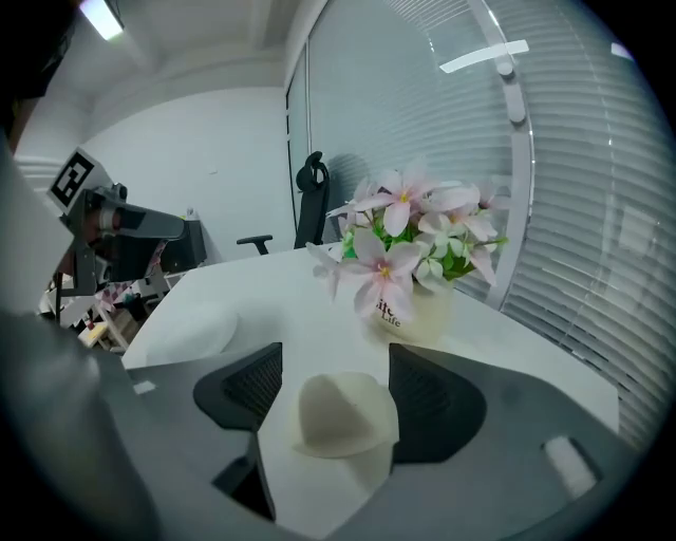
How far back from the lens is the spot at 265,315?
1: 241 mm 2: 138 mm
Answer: 1: 241 mm
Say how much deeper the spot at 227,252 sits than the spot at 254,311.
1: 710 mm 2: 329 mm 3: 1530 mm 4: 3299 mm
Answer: 3: 1530 mm
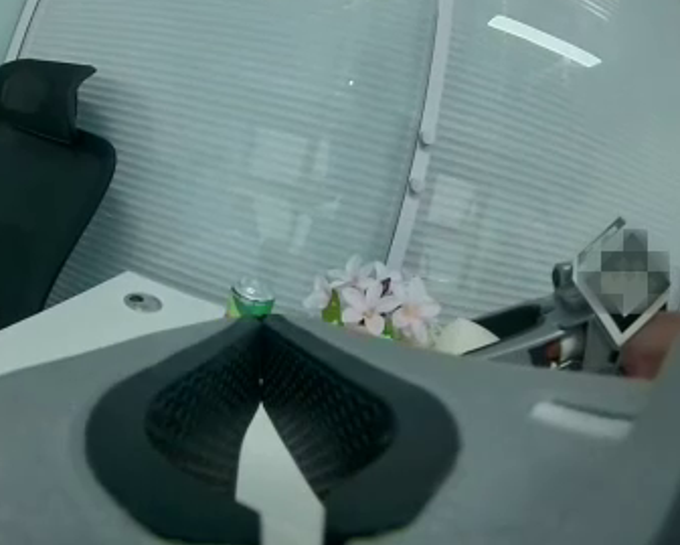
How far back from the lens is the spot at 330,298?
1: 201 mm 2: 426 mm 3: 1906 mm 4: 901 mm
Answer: 2: 426 mm
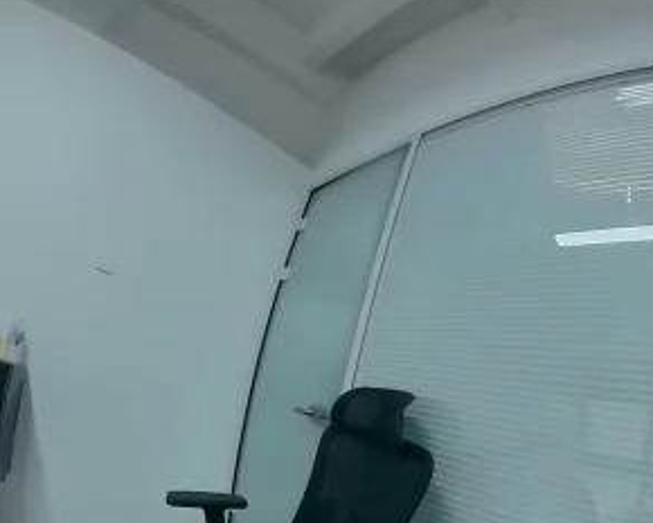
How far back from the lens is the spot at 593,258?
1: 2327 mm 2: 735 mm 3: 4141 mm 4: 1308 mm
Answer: 2: 735 mm
